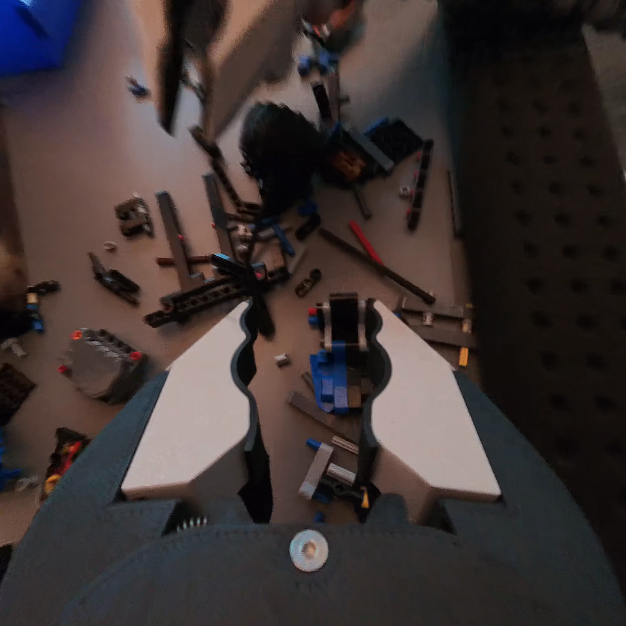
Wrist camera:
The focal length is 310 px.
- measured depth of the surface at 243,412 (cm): 7.6
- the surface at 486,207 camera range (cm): 19.9
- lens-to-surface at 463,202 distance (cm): 21.2
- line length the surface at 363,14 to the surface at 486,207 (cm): 23.2
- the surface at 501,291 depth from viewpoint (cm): 18.0
